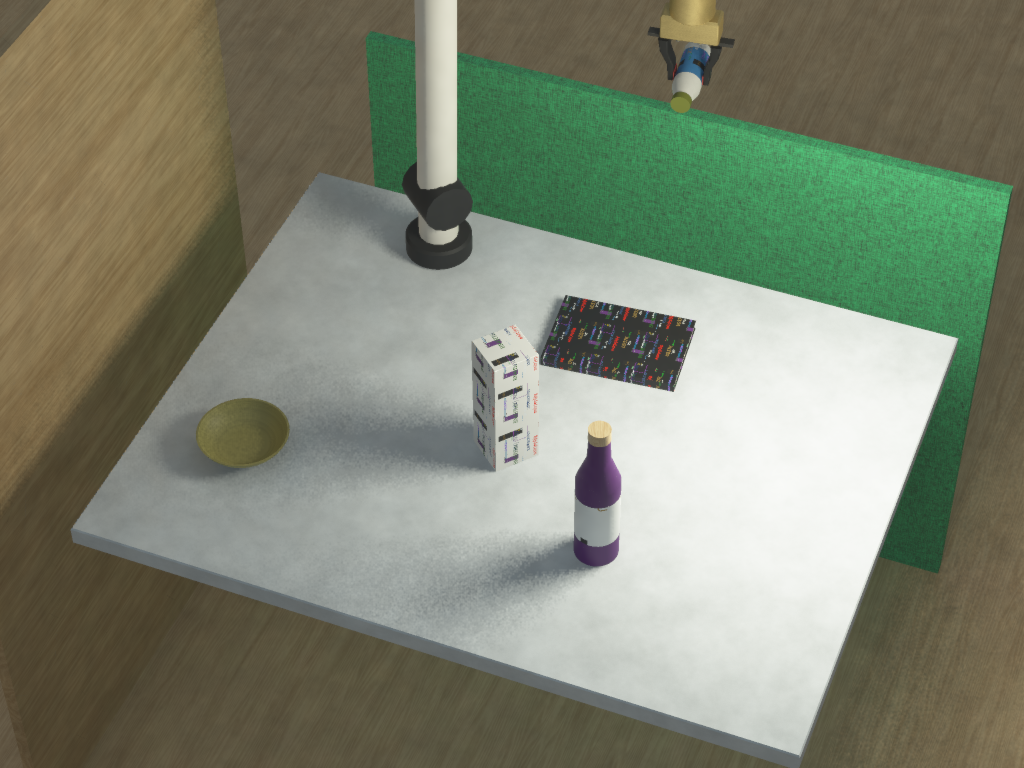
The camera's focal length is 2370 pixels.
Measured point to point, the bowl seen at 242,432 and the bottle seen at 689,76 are 86 centimetres apart.
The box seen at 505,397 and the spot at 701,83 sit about 69 centimetres from each other.
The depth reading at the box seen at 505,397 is 314 centimetres.
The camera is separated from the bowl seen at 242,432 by 328 centimetres.
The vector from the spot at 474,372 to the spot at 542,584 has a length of 30 centimetres.
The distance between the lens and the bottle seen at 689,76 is 353 centimetres.
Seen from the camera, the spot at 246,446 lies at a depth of 326 centimetres.
